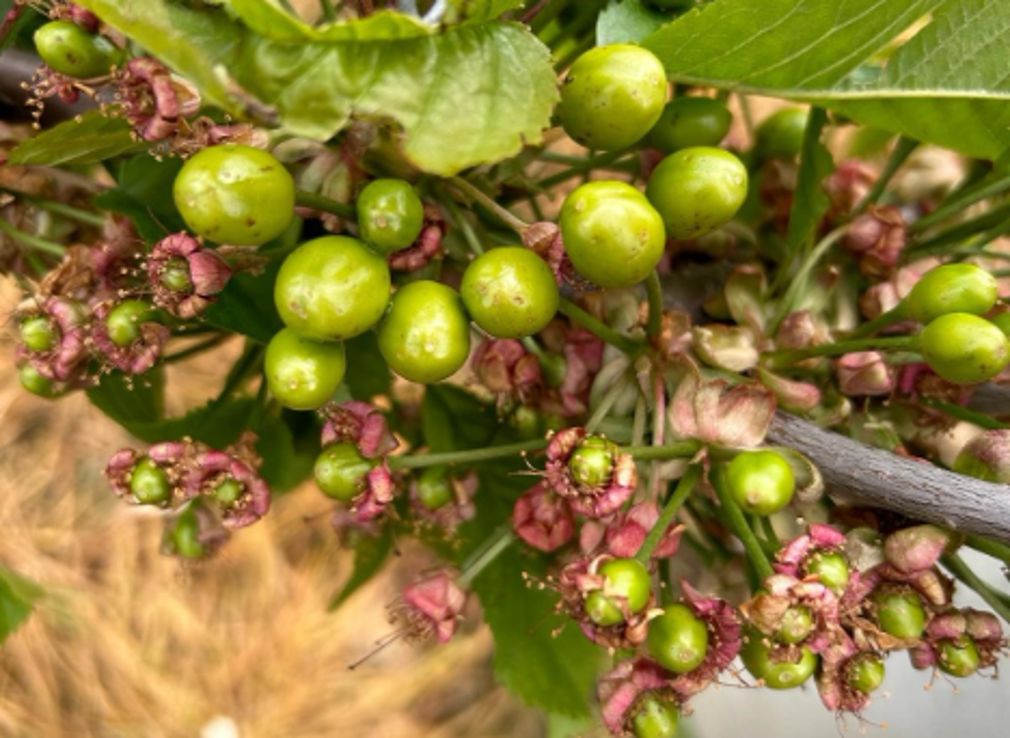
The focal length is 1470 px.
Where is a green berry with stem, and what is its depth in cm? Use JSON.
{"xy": [333, 288], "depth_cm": 13.1}
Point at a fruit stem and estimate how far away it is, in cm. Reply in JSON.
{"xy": [838, 350], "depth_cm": 15.0}
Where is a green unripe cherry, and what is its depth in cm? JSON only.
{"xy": [236, 195], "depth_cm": 12.7}
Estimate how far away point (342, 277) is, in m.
0.131
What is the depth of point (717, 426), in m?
0.145
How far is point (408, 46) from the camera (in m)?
0.130
